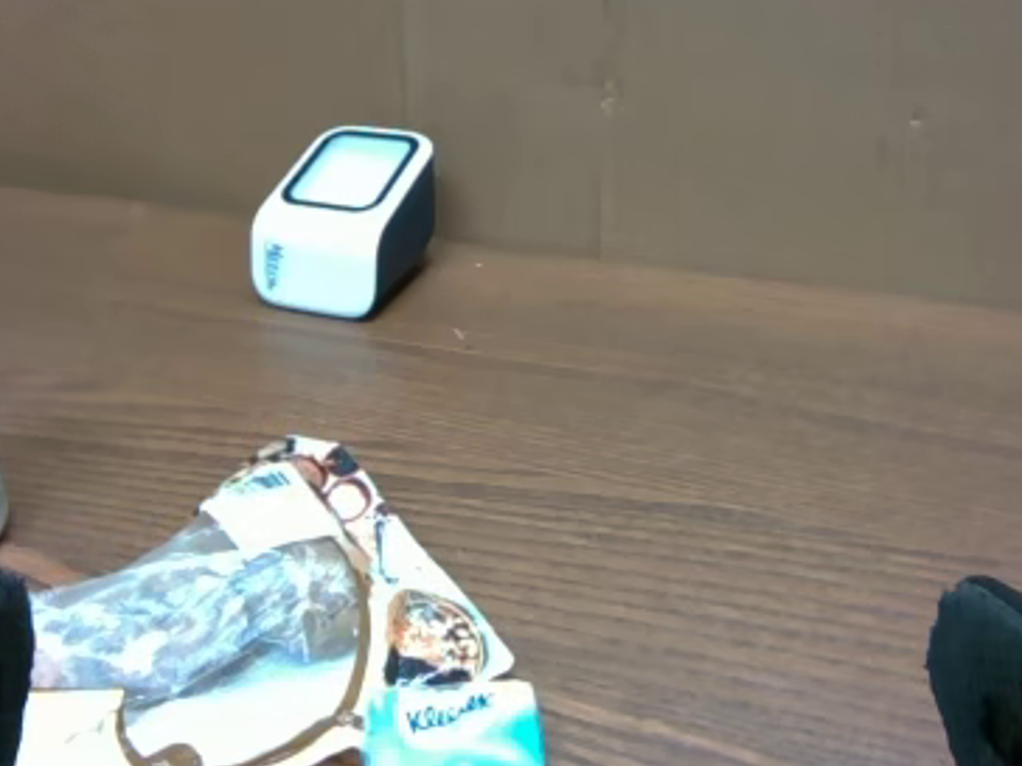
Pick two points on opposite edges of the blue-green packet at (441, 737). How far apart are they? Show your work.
Real size ≈ 5.1 cm
Opposite edges: (366, 737), (540, 737)
Apparent size = 540 − 366 = 174 px
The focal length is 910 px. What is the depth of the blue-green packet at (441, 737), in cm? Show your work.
Depth = focal length × real size ÷ apparent size = 910 × 5.1 ÷ 174 = 26.7 cm
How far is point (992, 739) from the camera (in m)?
0.09
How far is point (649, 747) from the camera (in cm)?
29.4
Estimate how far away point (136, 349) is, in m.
0.54
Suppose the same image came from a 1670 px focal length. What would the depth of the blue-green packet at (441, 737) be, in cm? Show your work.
Depth = focal length × real size ÷ apparent size = 1670 × 5.1 ÷ 174 = 48.9 cm
